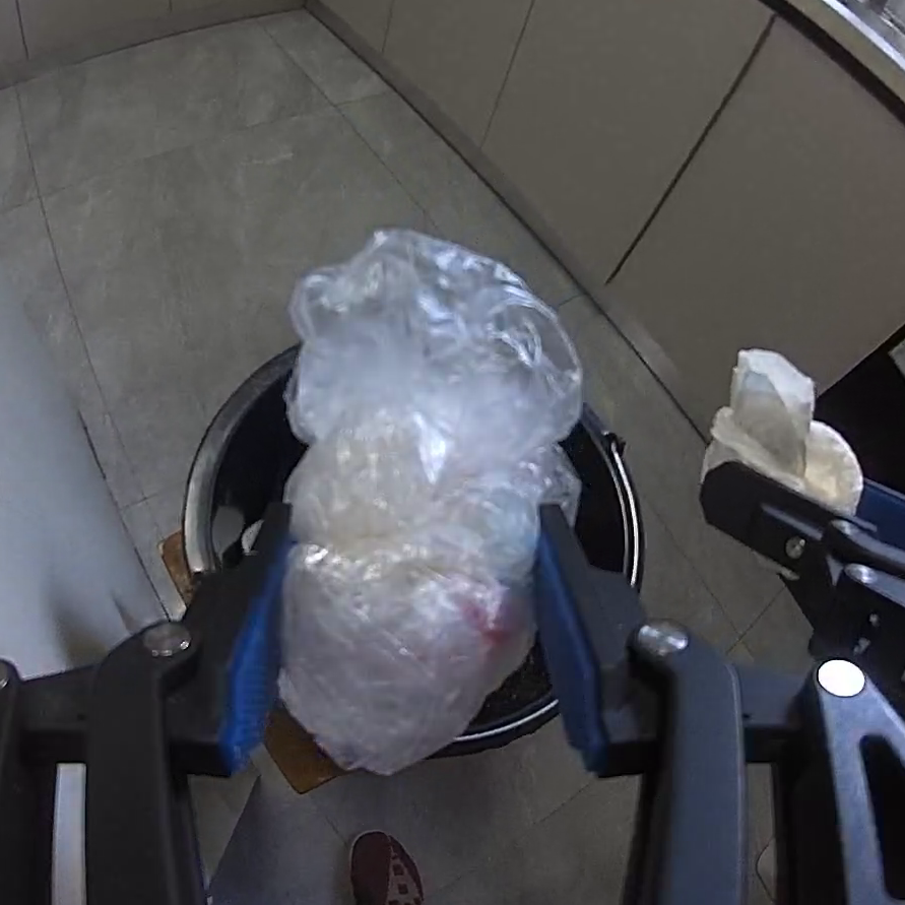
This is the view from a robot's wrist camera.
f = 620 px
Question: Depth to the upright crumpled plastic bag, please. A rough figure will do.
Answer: 4 inches

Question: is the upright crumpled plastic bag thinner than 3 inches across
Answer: yes

